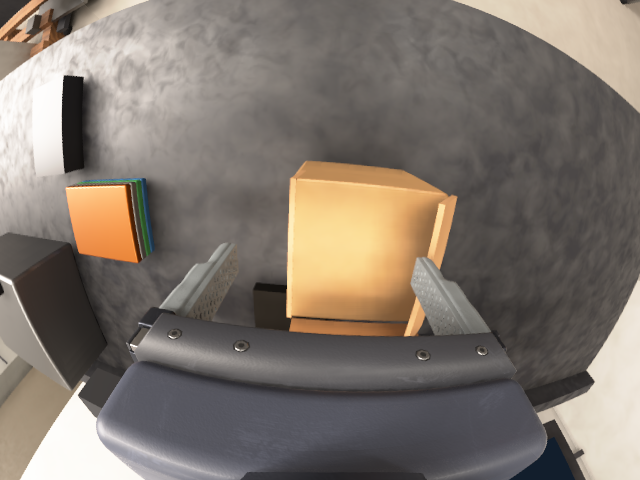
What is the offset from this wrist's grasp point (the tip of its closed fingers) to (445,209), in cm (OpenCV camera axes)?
(7.2, -3.4, -1.2)

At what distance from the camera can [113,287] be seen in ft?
1.268

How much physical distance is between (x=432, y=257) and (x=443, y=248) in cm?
3.5

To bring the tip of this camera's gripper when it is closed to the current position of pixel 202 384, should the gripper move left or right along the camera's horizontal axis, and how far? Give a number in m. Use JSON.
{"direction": "left", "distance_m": 0.031}

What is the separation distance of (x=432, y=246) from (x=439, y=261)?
39 mm

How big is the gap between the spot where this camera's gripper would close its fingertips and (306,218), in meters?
0.046

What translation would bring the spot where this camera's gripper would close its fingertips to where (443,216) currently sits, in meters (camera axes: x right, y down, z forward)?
(0.071, -0.030, -0.012)

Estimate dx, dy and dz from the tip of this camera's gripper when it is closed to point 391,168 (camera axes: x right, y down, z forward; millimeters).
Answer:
(81, -100, 140)

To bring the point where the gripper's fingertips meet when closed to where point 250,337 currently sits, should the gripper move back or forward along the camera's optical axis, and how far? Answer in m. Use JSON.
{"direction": "back", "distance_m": 0.093}

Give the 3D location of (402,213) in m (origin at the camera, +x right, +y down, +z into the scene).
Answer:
(0.060, -0.019, 0.190)

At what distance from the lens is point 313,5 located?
22.8 cm

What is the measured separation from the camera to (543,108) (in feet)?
0.837

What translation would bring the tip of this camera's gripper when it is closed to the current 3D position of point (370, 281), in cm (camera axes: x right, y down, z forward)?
(3.7, 1.8, 5.0)

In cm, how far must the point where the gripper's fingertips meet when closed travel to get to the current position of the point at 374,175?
10.7

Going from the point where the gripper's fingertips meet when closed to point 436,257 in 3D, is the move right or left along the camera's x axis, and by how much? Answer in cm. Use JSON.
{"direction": "right", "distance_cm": 7.5}

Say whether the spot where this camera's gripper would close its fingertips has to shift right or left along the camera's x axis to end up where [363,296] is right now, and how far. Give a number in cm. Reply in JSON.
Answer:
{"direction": "right", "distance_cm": 3.2}

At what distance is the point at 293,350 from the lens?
67 mm

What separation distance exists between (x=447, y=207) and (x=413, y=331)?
0.331ft

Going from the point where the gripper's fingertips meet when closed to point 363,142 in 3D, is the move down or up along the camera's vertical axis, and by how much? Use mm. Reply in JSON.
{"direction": "up", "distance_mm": 127}

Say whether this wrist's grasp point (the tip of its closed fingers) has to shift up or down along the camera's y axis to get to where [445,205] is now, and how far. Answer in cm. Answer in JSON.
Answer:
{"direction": "up", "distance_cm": 3.6}
